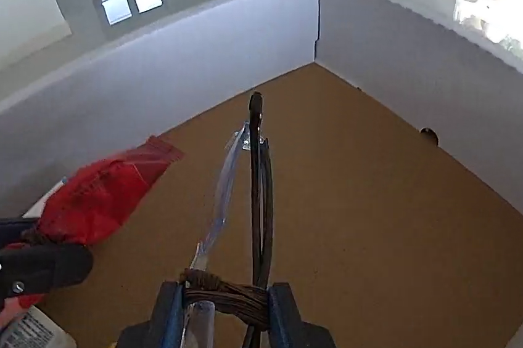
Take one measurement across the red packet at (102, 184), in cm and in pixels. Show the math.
True span ≈ 2.9 cm
Opposite edges: (85, 165), (131, 214)
Span in the image = sqrt((131 - 85)^2 + (214 - 165)^2) = 67 px
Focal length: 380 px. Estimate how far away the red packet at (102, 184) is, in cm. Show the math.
Depth = focal length * true span / span in the image = 380 * 2.9 / 67 = 16.4 cm
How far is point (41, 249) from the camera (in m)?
0.137
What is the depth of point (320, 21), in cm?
31.2
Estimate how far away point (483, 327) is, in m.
0.175
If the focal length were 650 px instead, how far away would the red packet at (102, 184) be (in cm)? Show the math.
Depth = focal length * true span / span in the image = 650 * 2.9 / 67 = 28.1 cm
